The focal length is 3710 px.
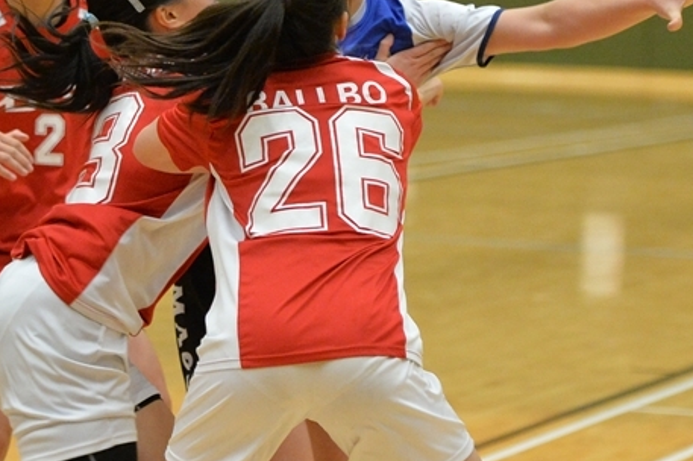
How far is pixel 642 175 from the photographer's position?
2375cm

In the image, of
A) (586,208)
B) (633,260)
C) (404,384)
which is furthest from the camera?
(586,208)

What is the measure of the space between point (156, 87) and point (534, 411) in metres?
5.61

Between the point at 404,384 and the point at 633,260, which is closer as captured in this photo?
the point at 404,384

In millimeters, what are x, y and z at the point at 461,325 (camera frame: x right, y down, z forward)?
(451, 370, 14514)

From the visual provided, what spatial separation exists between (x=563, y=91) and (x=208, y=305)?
29.1m

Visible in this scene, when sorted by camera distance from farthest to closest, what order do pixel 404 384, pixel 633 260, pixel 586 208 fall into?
pixel 586 208 → pixel 633 260 → pixel 404 384

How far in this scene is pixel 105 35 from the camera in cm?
689

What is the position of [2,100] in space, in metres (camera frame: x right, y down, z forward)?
(-0.77, -0.29, 8.33)

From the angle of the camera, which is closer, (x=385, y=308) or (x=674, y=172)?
(x=385, y=308)

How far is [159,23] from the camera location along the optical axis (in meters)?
7.10

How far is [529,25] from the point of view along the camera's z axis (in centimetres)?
786

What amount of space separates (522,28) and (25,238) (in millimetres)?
1402

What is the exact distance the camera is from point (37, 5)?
8618mm

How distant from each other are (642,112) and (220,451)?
2638 cm

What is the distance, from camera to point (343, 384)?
5.91 metres

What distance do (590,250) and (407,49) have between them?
403 inches

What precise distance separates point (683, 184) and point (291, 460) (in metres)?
15.7

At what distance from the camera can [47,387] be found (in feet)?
21.9

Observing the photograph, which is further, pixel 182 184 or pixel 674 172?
pixel 674 172

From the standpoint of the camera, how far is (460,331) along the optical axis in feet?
46.9

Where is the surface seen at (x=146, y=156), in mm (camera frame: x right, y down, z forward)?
(-349, -128, 6468)

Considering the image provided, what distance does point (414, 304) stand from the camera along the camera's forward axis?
1539 cm
